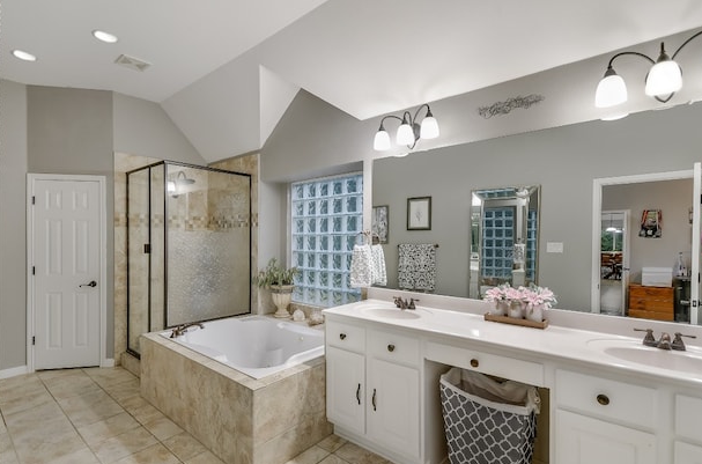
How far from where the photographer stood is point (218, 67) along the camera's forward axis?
293 cm

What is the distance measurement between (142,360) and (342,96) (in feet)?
8.69

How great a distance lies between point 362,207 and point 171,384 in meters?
2.00

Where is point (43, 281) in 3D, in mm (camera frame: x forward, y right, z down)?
(3345, -2972, 483)

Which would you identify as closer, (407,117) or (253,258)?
(407,117)

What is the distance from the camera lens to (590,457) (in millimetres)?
1321

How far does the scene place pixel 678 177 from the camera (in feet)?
5.00

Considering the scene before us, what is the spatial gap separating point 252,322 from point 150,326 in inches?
37.1

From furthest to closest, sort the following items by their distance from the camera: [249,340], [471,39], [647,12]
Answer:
[249,340]
[471,39]
[647,12]

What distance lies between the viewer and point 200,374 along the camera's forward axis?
220cm

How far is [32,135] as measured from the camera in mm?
3285

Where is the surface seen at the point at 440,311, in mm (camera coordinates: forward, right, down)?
(2223, 592, 529)

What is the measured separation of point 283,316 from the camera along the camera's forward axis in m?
3.50

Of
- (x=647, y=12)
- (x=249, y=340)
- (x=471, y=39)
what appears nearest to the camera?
(x=647, y=12)

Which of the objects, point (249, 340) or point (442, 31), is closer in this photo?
point (442, 31)

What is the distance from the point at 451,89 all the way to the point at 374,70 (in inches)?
21.0

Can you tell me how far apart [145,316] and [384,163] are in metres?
2.76

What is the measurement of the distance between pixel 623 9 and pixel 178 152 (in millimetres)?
4056

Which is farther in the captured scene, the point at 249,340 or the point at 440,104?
the point at 249,340

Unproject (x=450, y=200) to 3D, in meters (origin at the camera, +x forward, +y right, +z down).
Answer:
(2.31, 0.69, -0.21)

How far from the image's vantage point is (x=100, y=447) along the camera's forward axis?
84.4 inches

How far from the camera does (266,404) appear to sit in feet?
6.25

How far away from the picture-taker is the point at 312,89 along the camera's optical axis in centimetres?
268
